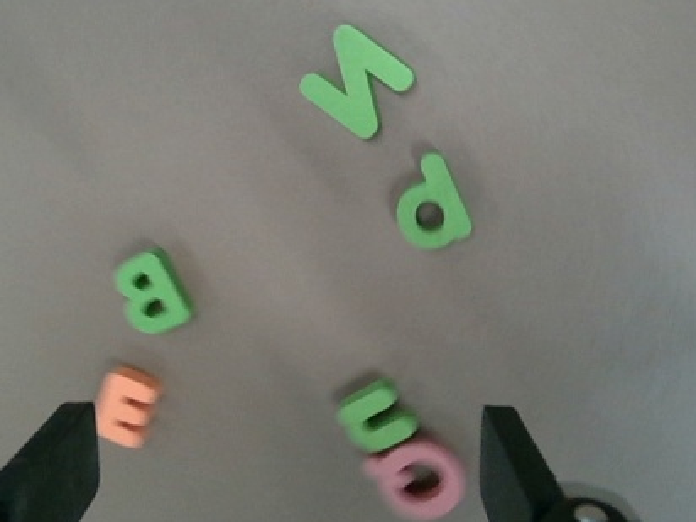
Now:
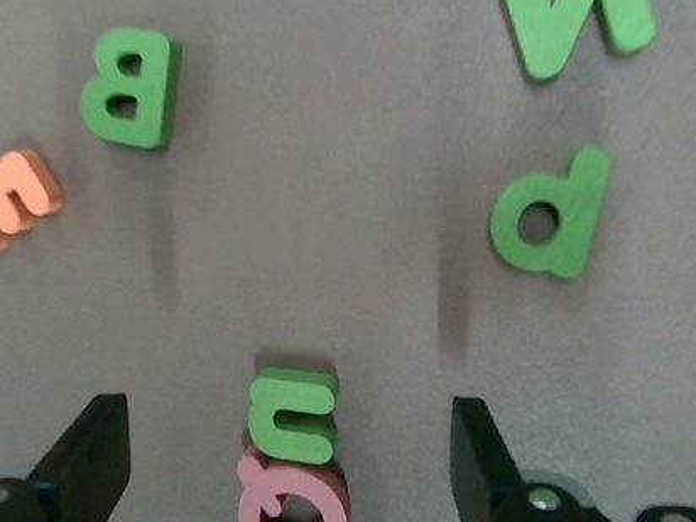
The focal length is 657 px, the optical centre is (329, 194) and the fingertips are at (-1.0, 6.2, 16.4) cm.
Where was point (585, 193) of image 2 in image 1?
[441, 182]
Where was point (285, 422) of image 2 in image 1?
[374, 425]
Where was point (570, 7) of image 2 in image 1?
[356, 88]
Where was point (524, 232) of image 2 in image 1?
[425, 226]
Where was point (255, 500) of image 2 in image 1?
[388, 484]
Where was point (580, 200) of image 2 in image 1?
[441, 187]
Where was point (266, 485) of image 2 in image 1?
[388, 470]
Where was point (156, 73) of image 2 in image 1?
[160, 277]
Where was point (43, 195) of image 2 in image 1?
[144, 388]
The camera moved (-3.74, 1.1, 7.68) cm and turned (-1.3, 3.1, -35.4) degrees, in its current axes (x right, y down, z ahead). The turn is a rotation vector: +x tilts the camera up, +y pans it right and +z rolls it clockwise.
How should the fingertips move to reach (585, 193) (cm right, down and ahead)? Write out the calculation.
In image 1: (441, 182)
Lens distortion: small
Corrected for the turn = (441, 182) rotated by (1.3, -3.1, 35.4) degrees = (398, 224)
Disparity in x = 398 − 585 = -187 px
Pixels from centre = 398 − 329 = 69 px
Depth = (focal length × move right − pixels from centre × move ahead) ÷ disparity = (657 × (-3.74) − 69 × 7.68) ÷ (-187) = (-2457.18 − 529.92) ÷ (-187) = -2987.1 ÷ (-187) = 16.0 cm
Right of the camera = (x − centre x) × depth ÷ focal length = (585 − 329) × 16.0 ÷ 657 = 6.2 cm
Down from the camera = (y − centre y) × depth ÷ focal length = (193 − 194) × 16.0 ÷ 657 = 0.0 cm
From the fingertips = (right, down, depth) − fingertips = (6.2, 0.0, 16.0) − (-1.0, 6.2, 16.4) = (7.2, -6.2, -0.4) cm
Would closing now pinch that exact spot? no
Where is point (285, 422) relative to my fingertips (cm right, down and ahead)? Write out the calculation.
In image 1: (374, 425)
Lens distortion: small
Corrected for the turn = (374, 425) rotated by (1.3, -3.1, 35.4) degrees = (203, 383)
Disparity in x = 203 − 285 = -82 px
Pixels from centre = 203 − 329 = -126 px
Depth = (focal length × move right − pixels from centre × move ahead) ÷ disparity = (657 × (-3.74) − (-126) × 7.68) ÷ (-82) = (-2457.18 − (-967.68)) ÷ (-82) = -1489.5 ÷ (-82) = 18.2 cm
Right of the camera = (x − centre x) × depth ÷ focal length = (285 − 329) × 18.2 ÷ 657 = -1.2 cm
Down from the camera = (y − centre y) × depth ÷ focal length = (422 − 194) × 18.2 ÷ 657 = 6.3 cm
From the fingertips = (right, down, depth) − fingertips = (-1.2, 6.3, 18.2) − (-1.0, 6.2, 16.4) = (-0.2, 0.1, 1.8) cm
Would closing now pinch that exact spot? no
